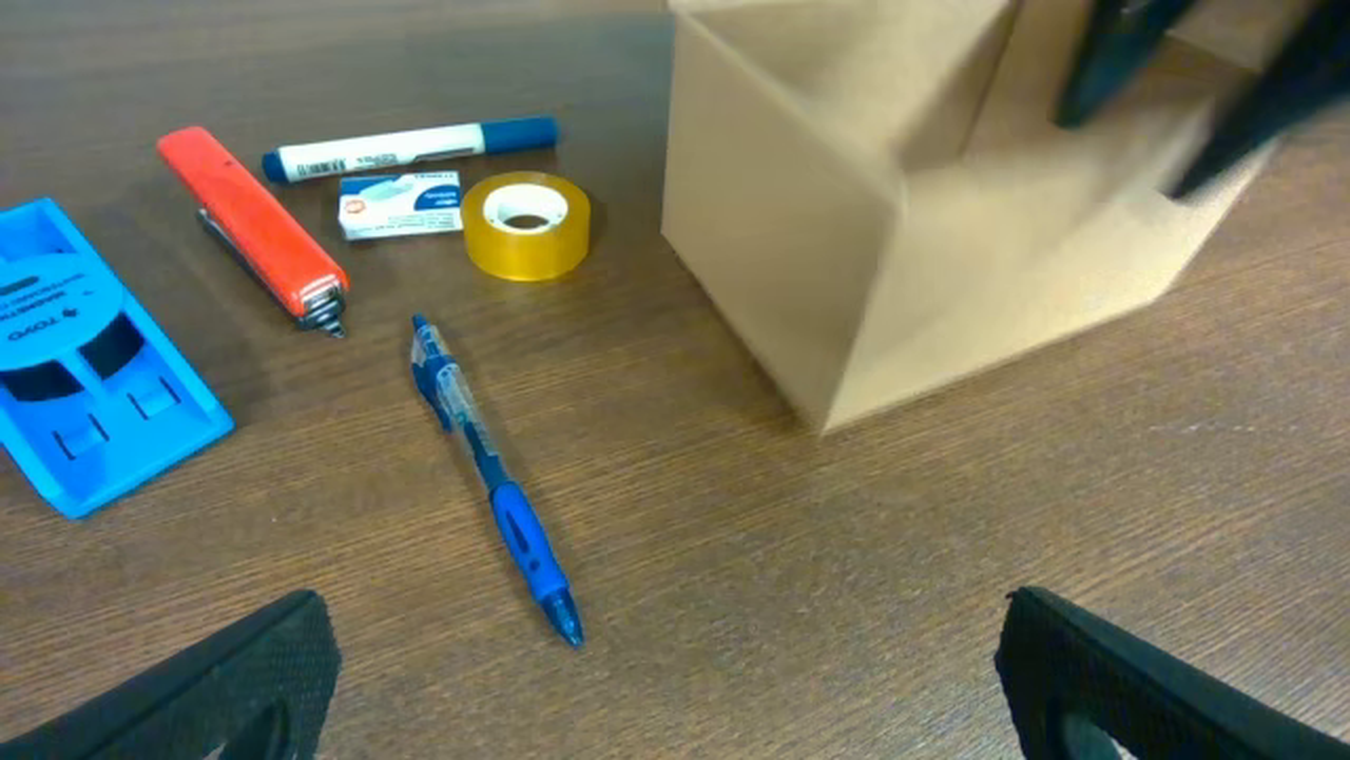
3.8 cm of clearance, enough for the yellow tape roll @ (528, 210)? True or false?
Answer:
False
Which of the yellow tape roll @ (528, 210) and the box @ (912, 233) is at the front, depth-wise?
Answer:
box
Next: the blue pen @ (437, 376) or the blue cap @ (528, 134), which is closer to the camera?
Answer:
blue pen
